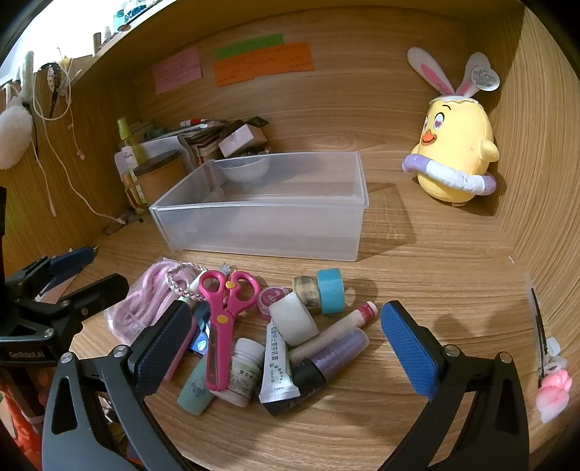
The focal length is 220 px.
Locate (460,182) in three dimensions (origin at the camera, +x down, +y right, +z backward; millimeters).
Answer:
(-75, 225, -215)

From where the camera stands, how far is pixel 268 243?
248 millimetres

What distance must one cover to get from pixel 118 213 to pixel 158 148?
0.749 feet

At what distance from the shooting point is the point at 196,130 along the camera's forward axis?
1.169 ft

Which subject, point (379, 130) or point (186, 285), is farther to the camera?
point (379, 130)

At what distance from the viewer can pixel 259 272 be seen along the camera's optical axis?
246mm

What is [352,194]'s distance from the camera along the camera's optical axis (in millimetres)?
342

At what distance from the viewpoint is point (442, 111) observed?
224 mm

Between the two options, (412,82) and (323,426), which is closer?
(323,426)

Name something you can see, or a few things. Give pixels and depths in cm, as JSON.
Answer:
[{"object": "white tube", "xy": [277, 366], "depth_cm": 12.7}, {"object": "ribbed purple tube", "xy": [339, 350], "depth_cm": 14.1}]

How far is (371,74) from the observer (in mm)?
301

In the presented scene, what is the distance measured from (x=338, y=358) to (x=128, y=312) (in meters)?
0.211

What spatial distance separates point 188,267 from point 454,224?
0.353 metres

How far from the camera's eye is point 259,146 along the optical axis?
0.427m

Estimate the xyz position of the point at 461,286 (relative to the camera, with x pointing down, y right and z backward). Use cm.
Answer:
(4.7, 18.6, -17.9)

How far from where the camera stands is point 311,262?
0.247 meters

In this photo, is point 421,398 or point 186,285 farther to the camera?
point 186,285

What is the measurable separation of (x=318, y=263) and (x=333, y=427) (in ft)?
0.552
